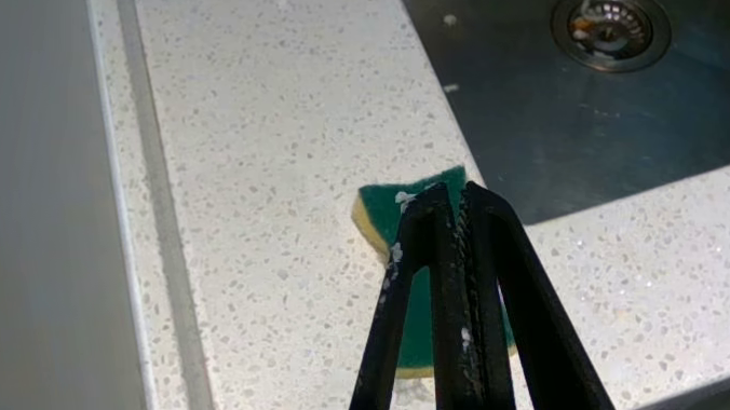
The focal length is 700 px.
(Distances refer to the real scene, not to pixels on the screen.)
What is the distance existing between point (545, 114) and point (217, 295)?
409 mm

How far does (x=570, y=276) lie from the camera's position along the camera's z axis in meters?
0.327

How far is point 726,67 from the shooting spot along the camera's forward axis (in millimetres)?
656

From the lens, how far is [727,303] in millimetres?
316

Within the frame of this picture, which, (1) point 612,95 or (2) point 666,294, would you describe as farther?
(1) point 612,95

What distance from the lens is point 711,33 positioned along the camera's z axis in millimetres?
680

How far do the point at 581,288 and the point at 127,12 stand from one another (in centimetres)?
29.6

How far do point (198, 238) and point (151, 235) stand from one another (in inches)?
1.86

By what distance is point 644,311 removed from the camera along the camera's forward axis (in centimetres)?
31.7

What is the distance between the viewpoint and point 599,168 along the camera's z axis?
60.8cm

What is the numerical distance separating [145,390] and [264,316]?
0.074 metres

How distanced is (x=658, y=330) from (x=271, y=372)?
17.8cm

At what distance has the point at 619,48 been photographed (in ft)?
2.232

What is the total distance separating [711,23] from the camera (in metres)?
0.687

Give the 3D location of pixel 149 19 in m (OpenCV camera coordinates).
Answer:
(-0.131, -0.112, 0.433)

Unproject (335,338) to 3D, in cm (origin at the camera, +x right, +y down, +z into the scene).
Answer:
(-1.4, 6.2, 32.0)

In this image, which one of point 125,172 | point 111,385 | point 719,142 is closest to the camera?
point 111,385

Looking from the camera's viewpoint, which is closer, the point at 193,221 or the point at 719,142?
the point at 193,221

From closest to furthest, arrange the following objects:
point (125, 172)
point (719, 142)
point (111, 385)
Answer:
1. point (111, 385)
2. point (125, 172)
3. point (719, 142)

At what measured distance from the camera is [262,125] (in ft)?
1.262

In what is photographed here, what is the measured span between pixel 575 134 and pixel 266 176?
1.179ft

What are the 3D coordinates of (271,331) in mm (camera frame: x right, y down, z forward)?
(-44, 59, 324)

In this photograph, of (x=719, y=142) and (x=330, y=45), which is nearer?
(x=330, y=45)
